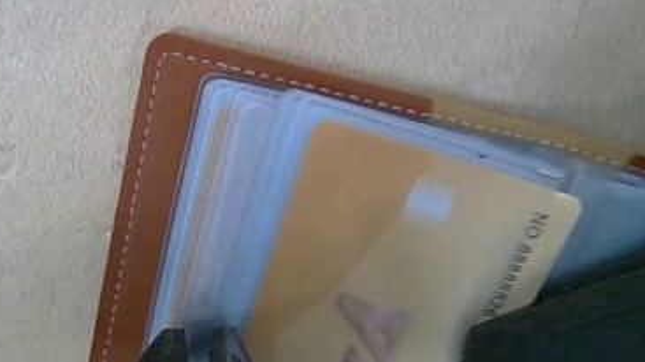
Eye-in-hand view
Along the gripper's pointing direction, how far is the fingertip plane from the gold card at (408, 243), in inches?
Roughly 0.5 inches

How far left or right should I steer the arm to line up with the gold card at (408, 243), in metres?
Right by 0.045 metres

